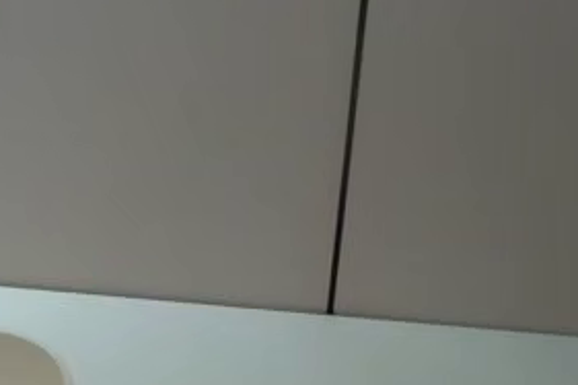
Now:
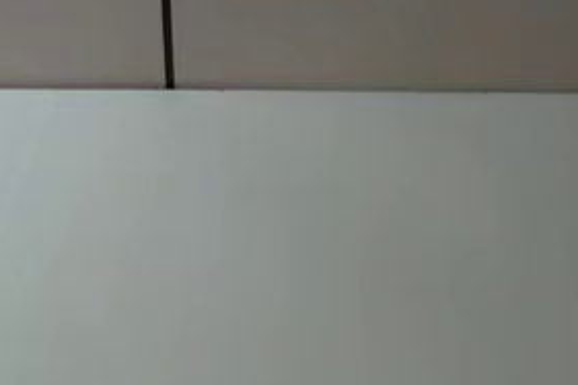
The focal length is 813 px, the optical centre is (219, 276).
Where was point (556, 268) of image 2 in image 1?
out of view
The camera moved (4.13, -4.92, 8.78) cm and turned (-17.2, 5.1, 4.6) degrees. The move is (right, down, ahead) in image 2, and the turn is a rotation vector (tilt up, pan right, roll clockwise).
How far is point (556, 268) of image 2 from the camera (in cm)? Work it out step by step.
Match in image 1: out of view, so can't triangulate
Depth ≈ 36.4 cm
